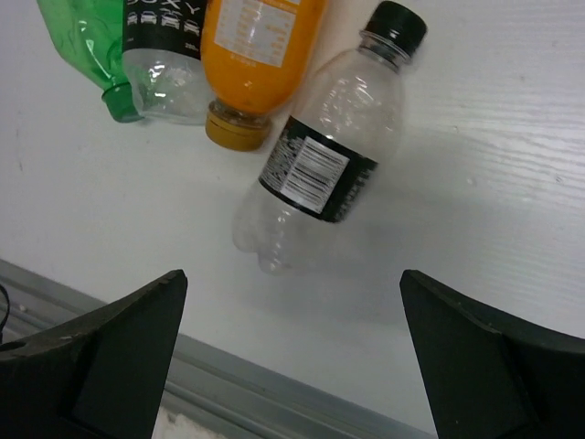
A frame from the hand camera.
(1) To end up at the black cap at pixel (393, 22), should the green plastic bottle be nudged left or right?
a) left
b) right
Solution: b)
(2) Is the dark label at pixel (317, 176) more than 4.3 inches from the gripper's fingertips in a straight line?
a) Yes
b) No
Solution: b)
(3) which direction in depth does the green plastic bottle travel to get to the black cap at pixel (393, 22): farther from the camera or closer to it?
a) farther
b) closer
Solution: b)
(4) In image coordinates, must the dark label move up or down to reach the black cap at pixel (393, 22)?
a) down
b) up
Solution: b)
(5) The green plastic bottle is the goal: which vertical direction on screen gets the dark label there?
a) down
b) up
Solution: b)
